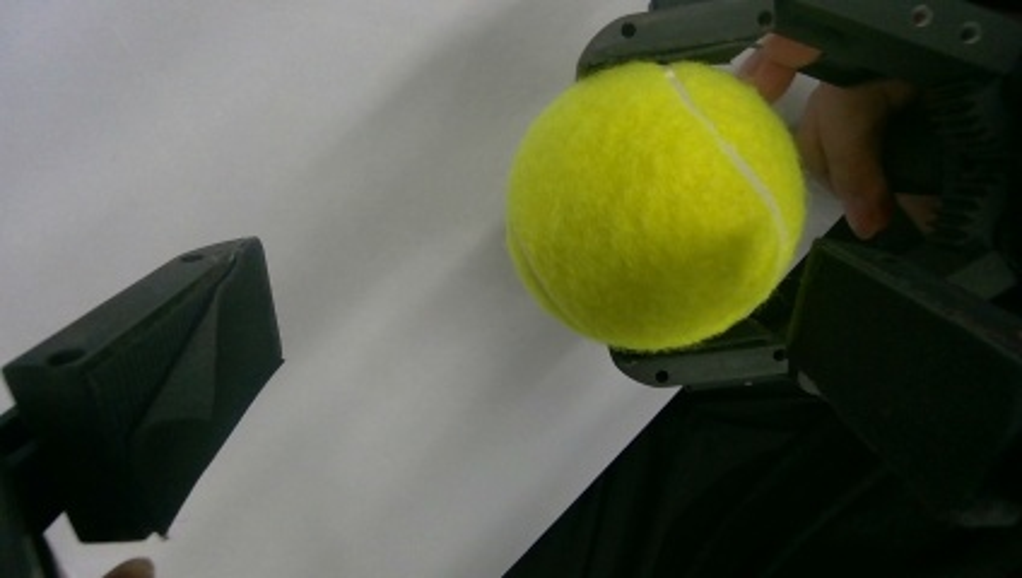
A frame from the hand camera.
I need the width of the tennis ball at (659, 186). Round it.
0.06 metres

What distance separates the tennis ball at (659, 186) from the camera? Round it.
0.10 metres

